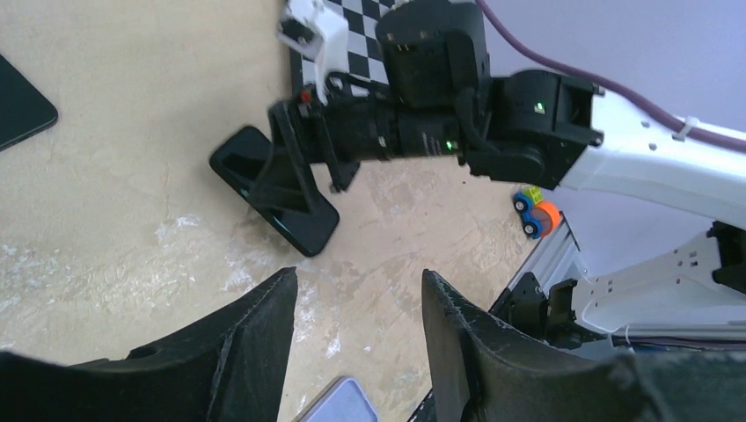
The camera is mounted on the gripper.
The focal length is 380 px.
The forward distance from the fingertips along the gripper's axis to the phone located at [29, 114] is 19.2 centimeters.
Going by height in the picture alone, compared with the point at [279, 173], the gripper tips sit lower.
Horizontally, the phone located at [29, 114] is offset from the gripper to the left.
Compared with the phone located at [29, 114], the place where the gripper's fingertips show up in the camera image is lower.
